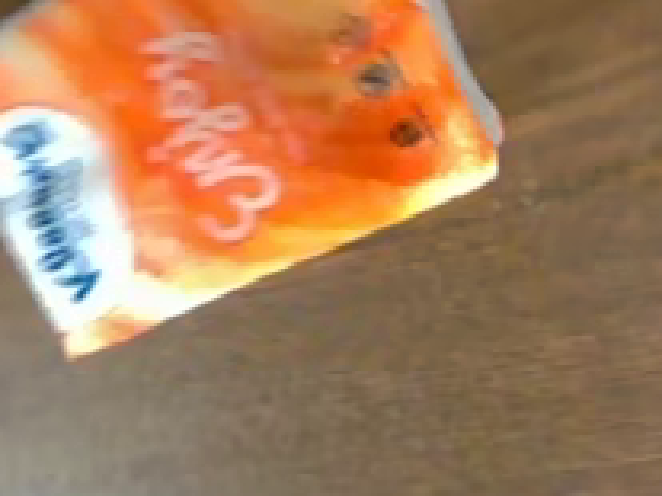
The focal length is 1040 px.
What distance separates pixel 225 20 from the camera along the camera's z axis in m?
0.143

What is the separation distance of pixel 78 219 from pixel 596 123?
0.080 metres

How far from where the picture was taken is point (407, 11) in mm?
140

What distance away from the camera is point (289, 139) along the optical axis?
0.146 metres

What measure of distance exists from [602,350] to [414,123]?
2.22 inches

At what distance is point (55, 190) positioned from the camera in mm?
157

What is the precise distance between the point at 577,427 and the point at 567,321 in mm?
18

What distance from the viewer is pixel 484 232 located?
0.572 ft

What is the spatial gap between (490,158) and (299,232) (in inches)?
1.13

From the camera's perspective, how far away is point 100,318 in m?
0.163

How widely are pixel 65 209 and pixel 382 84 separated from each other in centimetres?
5.3

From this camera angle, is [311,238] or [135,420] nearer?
[311,238]

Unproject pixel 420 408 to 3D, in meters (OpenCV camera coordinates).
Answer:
(0.015, 0.027, 0.188)

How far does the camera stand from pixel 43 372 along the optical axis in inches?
8.04

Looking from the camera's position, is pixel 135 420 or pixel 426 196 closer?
pixel 426 196

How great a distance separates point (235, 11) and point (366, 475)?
91mm

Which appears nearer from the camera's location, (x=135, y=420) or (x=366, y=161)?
(x=366, y=161)

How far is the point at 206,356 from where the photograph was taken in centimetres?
19.4

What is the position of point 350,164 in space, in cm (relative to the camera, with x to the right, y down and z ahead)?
(0.2, -1.2, 14.6)

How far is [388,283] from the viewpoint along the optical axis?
7.12 inches

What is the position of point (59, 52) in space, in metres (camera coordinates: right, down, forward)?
(-0.041, -0.029, 0.151)
